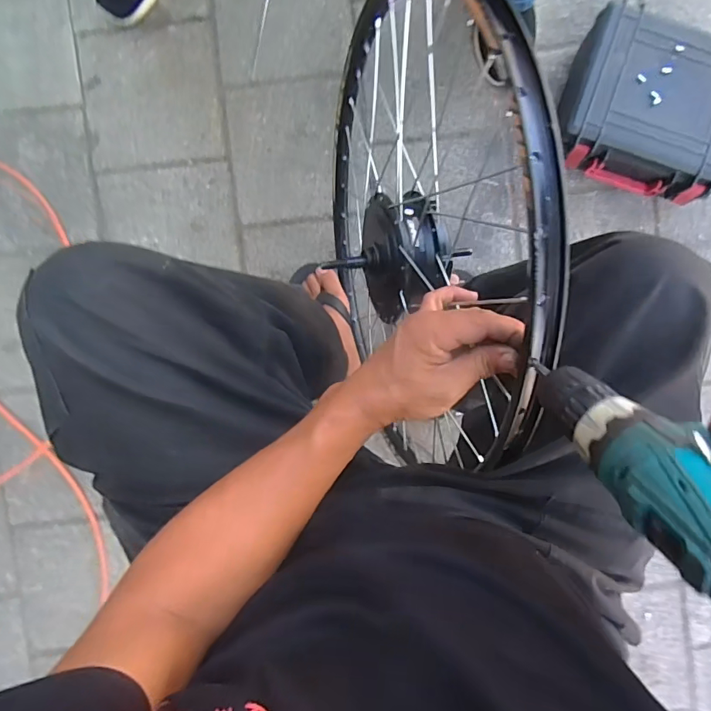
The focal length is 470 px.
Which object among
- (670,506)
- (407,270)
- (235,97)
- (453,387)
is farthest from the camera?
(235,97)

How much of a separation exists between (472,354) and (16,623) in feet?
3.258

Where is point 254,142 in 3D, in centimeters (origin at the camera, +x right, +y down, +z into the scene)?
(-17.5, -37.5, 83.2)

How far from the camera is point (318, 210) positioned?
0.822 m

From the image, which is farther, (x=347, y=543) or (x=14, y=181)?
(x=14, y=181)

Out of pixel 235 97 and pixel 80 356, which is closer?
pixel 80 356

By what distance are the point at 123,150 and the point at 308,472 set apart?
2.515ft

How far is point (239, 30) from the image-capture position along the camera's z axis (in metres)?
0.840

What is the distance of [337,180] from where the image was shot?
74.7 cm

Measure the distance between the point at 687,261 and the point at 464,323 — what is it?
198 mm

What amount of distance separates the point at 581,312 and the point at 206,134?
736 millimetres

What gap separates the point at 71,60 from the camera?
2.870ft

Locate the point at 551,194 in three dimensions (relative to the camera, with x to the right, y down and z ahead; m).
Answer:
(0.130, -0.106, 0.302)

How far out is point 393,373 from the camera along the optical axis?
351mm

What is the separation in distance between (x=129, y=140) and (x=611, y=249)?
32.40 inches

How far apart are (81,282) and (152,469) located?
0.158 meters

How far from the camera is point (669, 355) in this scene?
354mm

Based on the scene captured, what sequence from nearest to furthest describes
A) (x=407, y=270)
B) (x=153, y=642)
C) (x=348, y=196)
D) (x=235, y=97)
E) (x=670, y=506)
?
1. (x=670, y=506)
2. (x=153, y=642)
3. (x=407, y=270)
4. (x=348, y=196)
5. (x=235, y=97)

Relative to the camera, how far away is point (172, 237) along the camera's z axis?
834 millimetres

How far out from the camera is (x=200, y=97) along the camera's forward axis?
0.842 meters

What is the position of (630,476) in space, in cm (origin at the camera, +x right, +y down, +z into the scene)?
(13.6, 6.0, 22.3)

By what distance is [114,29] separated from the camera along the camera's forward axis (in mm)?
852
